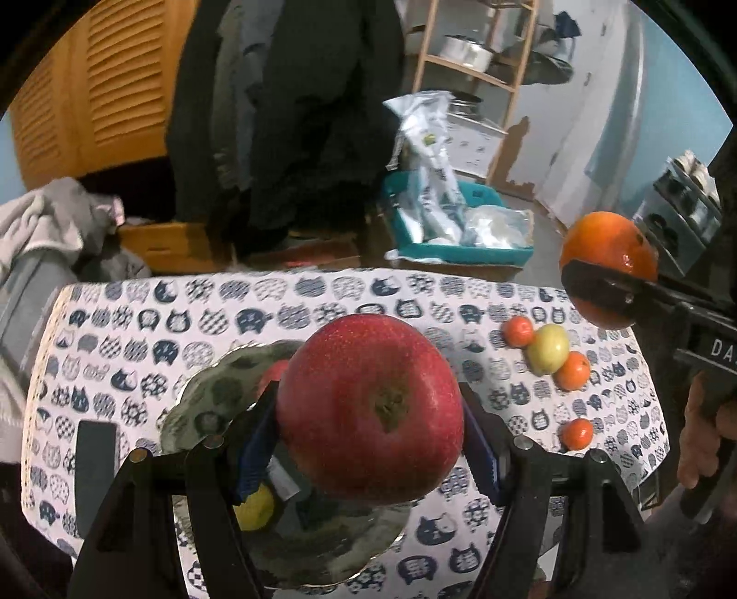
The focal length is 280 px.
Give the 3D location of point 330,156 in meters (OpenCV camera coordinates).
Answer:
(-0.077, -0.328, 0.536)

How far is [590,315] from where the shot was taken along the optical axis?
11.1 centimetres

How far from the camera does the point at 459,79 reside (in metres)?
0.722

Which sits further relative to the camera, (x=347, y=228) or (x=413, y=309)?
(x=347, y=228)

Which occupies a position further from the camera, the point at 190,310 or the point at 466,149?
the point at 466,149

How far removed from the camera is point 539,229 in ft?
4.809

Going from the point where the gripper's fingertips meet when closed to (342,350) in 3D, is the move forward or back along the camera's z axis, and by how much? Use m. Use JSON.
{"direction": "back", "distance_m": 0.051}

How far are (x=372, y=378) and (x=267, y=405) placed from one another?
0.137 ft

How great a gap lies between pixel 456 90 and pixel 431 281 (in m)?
0.871

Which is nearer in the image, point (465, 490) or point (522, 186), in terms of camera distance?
point (465, 490)

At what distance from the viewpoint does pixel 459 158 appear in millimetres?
690

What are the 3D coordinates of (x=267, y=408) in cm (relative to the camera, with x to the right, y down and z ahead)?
(-3.4, 3.4, 8.9)

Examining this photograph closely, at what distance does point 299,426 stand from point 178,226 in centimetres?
78.2

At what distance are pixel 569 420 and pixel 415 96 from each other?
616 millimetres

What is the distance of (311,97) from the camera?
0.356 metres

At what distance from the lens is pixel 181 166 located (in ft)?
1.390

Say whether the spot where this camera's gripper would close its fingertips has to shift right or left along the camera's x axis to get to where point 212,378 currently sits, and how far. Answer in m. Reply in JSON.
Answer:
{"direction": "left", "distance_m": 0.180}

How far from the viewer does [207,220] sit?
643 millimetres

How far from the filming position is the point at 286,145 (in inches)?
16.17

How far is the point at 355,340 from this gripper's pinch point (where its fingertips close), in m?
0.056

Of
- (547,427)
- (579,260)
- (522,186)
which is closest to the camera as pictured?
(579,260)

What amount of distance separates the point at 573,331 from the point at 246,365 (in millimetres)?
558

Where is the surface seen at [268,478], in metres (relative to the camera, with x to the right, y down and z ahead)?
(-0.099, 0.170, 0.239)

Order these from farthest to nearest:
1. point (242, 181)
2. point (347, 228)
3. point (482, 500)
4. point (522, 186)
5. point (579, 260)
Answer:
point (522, 186) > point (347, 228) > point (242, 181) > point (482, 500) > point (579, 260)

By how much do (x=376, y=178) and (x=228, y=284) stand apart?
0.392 m

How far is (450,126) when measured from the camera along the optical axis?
0.607m

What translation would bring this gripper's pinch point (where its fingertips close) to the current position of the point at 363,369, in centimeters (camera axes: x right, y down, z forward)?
(-0.1, -1.9, -5.5)
